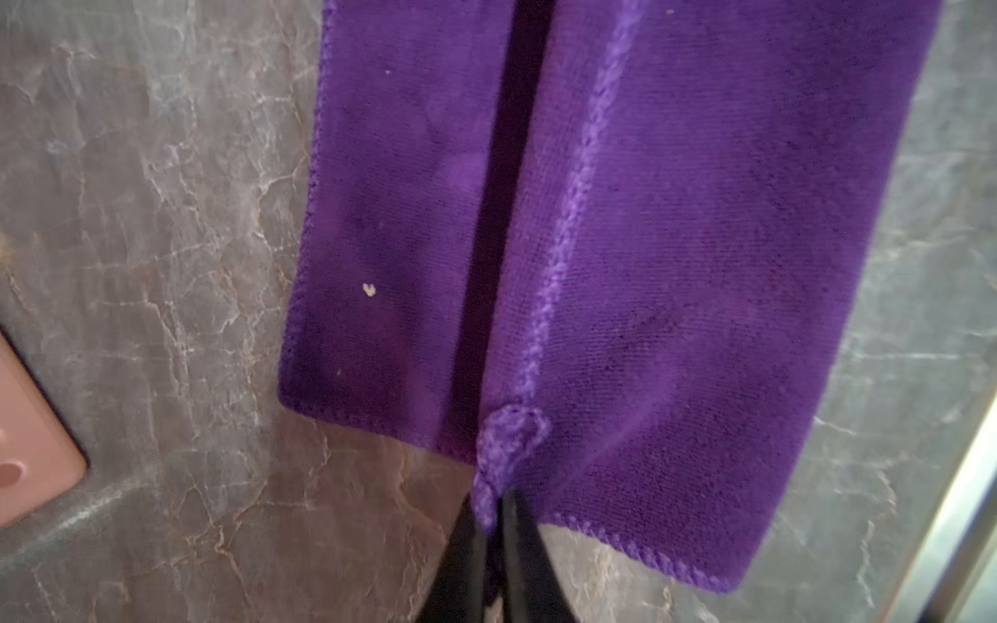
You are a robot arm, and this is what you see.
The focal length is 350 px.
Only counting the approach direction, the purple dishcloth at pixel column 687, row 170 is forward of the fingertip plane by 4 cm.
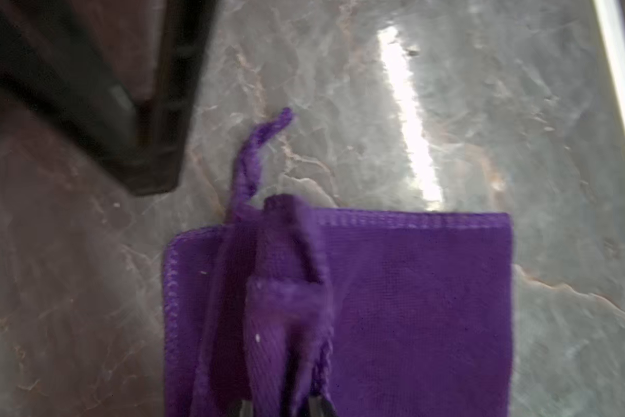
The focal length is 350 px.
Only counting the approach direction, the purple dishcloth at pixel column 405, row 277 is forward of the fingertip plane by 6 cm.
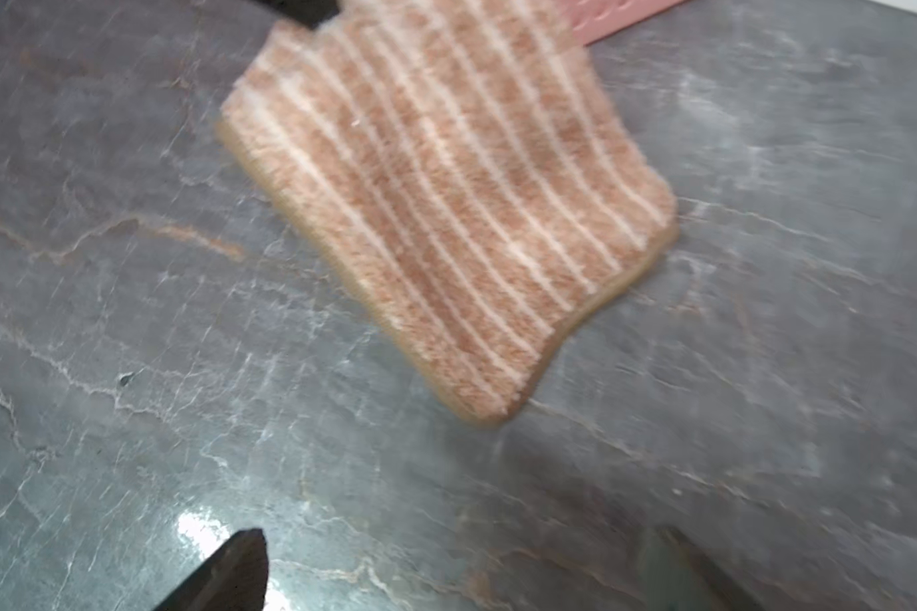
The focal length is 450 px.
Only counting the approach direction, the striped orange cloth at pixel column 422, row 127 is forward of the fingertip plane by 13 cm.
